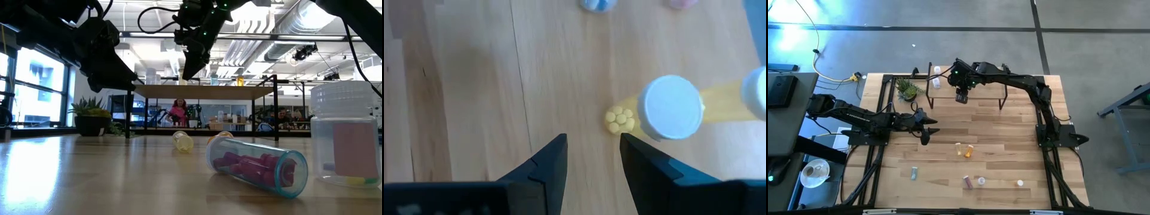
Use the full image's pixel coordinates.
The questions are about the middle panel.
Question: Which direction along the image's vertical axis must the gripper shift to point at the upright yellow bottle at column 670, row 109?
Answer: up

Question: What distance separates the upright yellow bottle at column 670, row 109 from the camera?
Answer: 7.8 centimeters

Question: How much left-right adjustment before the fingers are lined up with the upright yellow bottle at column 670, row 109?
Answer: right: 2.6 centimeters

